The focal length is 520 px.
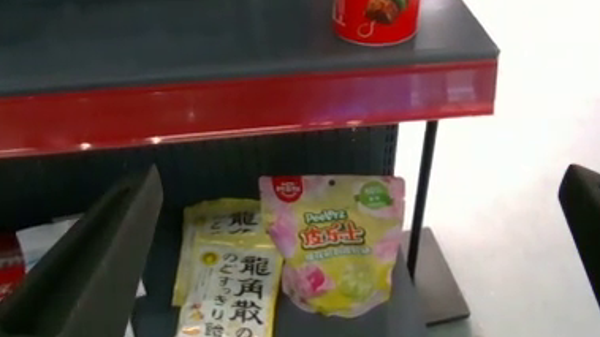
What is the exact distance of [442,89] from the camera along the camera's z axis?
38.0 centimetres

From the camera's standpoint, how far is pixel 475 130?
1.795 m

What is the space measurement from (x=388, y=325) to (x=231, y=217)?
28.6 centimetres

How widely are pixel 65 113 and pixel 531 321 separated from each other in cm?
121.6

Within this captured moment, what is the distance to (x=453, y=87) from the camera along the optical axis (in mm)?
380

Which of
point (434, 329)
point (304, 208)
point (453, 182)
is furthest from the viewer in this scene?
point (453, 182)

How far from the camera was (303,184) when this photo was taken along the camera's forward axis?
0.617 meters

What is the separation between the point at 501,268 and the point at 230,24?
117.9 centimetres

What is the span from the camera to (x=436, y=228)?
1.478 metres

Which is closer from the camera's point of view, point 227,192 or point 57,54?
point 57,54

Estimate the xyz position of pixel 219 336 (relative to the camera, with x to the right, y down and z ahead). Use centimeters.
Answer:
(-10.1, 21.4, 65.7)

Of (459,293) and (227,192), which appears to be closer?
(227,192)

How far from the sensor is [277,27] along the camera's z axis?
41.6cm

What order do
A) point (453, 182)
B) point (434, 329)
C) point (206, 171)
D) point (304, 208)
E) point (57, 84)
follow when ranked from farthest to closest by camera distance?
point (453, 182) > point (434, 329) > point (206, 171) > point (304, 208) > point (57, 84)

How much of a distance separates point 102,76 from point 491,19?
2.241m

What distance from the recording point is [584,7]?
238.6 centimetres

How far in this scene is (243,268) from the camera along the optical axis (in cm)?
73.5

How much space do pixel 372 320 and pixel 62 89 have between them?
49.3 cm

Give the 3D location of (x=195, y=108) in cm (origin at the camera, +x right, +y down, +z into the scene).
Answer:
(-7.1, -4.1, 36.8)

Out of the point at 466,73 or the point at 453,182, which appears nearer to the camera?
the point at 466,73

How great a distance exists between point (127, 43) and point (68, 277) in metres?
0.348

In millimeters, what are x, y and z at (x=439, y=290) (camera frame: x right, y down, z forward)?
(357, 311, 1303)

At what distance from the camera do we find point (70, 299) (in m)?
0.085
